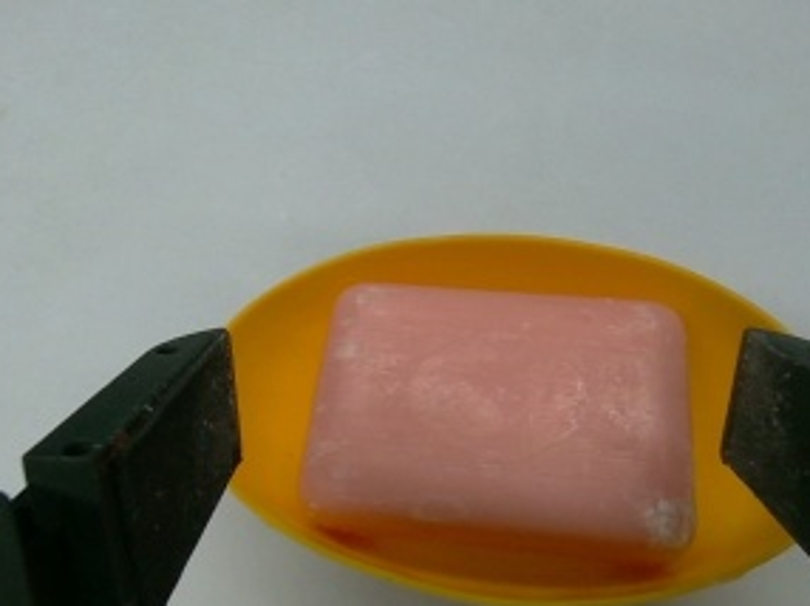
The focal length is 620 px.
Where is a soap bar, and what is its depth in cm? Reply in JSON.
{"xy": [499, 429], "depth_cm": 11.9}
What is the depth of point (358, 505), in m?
0.118
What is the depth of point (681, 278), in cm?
12.9
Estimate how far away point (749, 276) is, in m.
0.190
